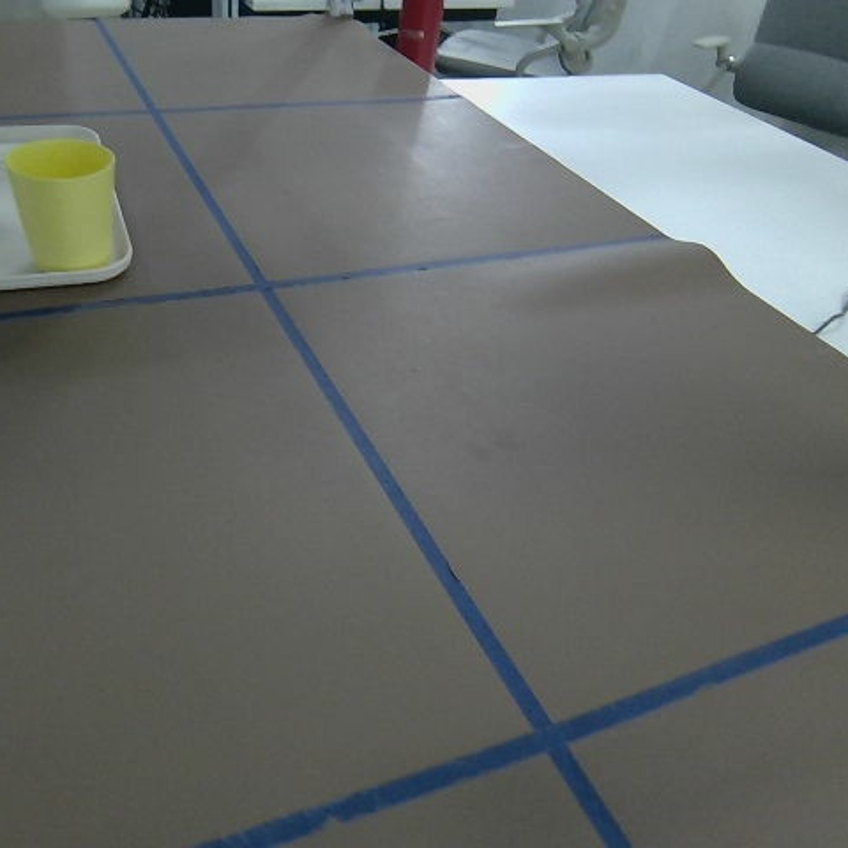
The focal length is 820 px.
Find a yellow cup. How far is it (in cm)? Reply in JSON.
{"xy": [60, 177], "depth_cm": 61.5}
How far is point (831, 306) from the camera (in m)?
0.91
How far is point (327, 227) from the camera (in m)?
0.73
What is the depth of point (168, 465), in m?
0.47
